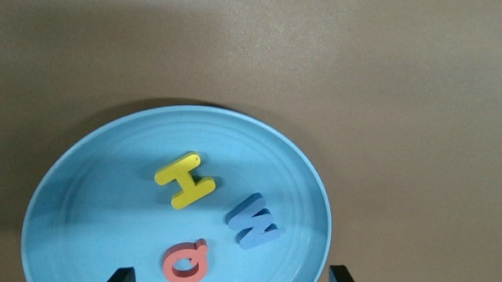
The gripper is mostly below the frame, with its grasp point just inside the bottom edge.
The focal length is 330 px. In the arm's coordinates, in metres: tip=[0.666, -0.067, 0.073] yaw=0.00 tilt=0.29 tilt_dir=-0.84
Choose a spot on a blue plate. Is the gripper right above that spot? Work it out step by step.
Blue plate: pixel (99, 217)
Spot straight below the gripper: (218, 202)
Gap right in the image ≈ -0.080 m
Gap up in the image ≈ -0.002 m
Image right, in the arm's axes = (cos(yaw), sin(yaw)) = (cos(0.00), sin(0.00)) = (1.000, 0.000)
Image up, in the arm's axes = (-sin(yaw), cos(yaw)) = (0.000, 1.000)
Move = gap right · image right + gap up · image up = -0.080 · (1.000, 0.000) + (-0.002) · (0.000, 1.000) = (-0.080, -0.002) m
New position = tip + move = (0.666, -0.067) + (-0.080, -0.002) = (0.586, -0.069) m
Length of the move = √((-0.080)² + (-0.002)²) = 0.080 m
Lined up (within 0.02 m)? 0.080 ≥ 0.02, so no
